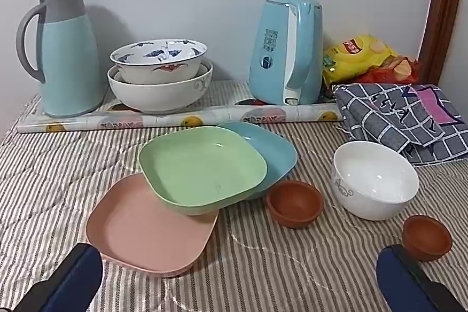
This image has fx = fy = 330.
If only the left half of the picture were blacked out, would the large white ceramic bowl located at x=161, y=92 be mostly blacked out too?
yes
To swap the places of the light blue thermos jug and the light blue electric kettle, which way in the image must the light blue electric kettle move, left or right?
left
